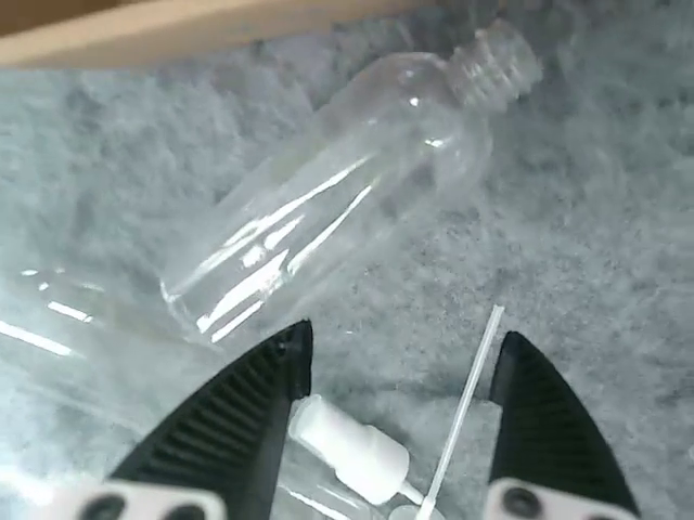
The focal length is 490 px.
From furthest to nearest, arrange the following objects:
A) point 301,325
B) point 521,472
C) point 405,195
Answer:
1. point 405,195
2. point 301,325
3. point 521,472

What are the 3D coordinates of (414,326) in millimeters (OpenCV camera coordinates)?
(21, 24, 180)

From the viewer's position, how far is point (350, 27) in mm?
152

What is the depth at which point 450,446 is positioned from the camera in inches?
7.60

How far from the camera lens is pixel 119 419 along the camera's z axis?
0.199m

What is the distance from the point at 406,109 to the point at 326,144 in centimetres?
2.8

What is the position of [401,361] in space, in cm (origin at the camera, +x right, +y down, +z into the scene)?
(1.7, 3.8, 18.4)

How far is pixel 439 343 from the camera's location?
18.1 centimetres

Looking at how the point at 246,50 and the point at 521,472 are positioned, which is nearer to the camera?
the point at 521,472

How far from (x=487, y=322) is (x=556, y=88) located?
81 millimetres

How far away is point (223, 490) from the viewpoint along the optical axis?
0.080 metres

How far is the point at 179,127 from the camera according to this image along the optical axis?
0.164 m

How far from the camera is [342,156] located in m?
0.163

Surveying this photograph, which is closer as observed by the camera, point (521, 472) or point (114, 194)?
point (521, 472)

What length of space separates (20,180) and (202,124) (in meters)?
0.071

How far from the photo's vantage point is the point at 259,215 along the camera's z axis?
170mm

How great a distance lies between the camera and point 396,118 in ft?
0.521

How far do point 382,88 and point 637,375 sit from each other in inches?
5.31

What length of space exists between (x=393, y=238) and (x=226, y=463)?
102 mm

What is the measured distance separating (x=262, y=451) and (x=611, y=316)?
0.134 metres

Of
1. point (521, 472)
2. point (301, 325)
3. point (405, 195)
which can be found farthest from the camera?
point (405, 195)

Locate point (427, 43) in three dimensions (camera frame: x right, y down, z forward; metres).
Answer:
(0.022, -0.067, 0.151)

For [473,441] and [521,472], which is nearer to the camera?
[521,472]
